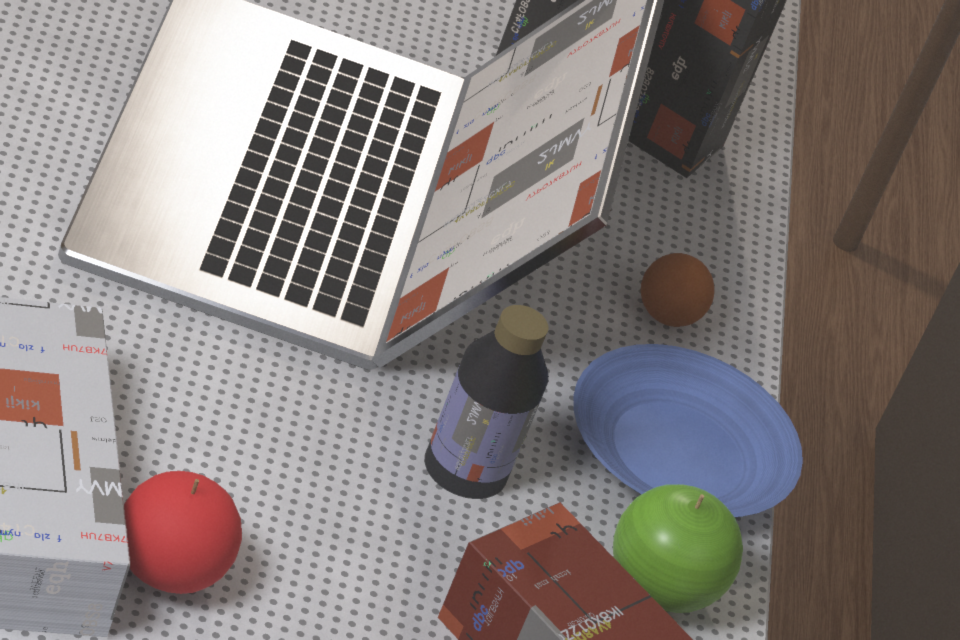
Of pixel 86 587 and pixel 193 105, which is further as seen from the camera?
pixel 193 105

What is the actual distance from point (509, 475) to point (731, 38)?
39.0 cm

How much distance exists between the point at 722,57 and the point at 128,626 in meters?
0.647

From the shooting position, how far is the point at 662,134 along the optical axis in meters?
2.500

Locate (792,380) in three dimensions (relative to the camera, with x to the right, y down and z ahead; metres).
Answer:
(0.316, 0.061, 3.613)

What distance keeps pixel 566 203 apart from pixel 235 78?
12.80 inches

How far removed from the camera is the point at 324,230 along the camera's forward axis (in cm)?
233.3

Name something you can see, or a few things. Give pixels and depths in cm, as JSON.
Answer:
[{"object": "bottle", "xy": [490, 406], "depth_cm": 215.5}, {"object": "ball", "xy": [677, 289], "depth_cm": 235.0}]

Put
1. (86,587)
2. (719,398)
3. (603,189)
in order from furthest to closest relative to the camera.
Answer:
(719,398) → (603,189) → (86,587)

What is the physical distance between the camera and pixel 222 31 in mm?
2458

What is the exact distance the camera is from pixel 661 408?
2.314m

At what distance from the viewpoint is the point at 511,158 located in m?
2.324

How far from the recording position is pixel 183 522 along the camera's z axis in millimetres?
2033

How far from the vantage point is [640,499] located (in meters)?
2.163

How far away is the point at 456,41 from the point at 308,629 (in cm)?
60.4

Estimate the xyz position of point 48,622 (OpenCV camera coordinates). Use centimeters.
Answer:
(-24.4, 17.1, 201.9)

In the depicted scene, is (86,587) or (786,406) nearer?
(86,587)

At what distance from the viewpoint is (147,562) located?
80.27 inches
